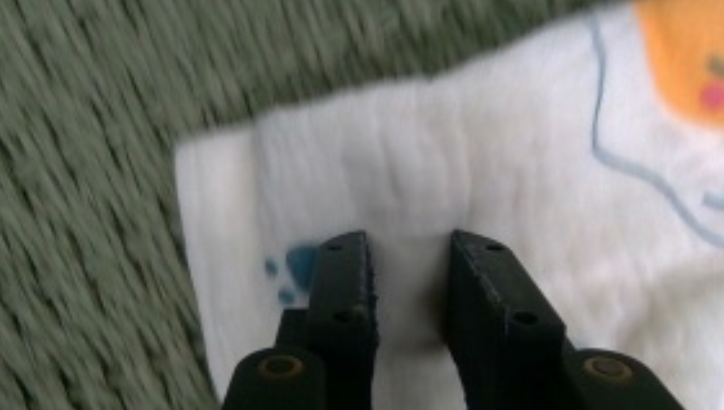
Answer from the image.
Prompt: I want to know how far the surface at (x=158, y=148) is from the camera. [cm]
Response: Around 12.0 cm.

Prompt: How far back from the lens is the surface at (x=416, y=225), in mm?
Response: The camera is 99 mm from the surface at (x=416, y=225).

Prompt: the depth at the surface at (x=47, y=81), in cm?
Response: 12.0 cm, roughly.

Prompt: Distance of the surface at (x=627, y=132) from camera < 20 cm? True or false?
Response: true

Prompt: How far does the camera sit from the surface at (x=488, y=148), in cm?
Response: About 9.6 cm.

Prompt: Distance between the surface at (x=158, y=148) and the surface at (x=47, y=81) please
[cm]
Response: Estimated: 2.7 cm.

